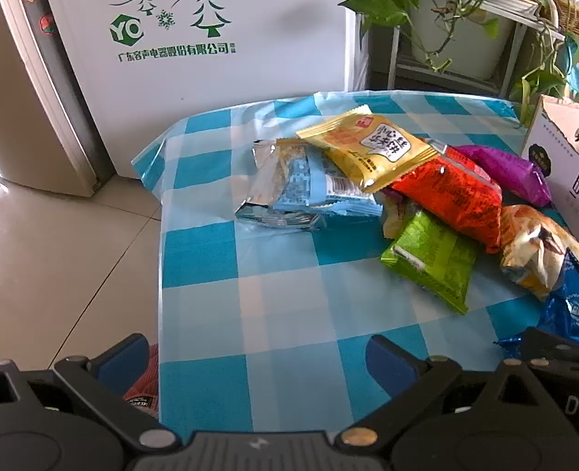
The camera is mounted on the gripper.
### From this vantage point, how far off is the spot at column 413, row 288, in cm? Reply in plain English.
I'd estimate 22.1 cm.

### From this vantage point, how far off is the spot at column 292, row 426, in cm? Reply in plain English.
I'd estimate 16.7 cm.

### From this vantage point, how far off is the spot at column 312, row 95, in cm? Reply in plain English.
I'd estimate 42.3 cm.

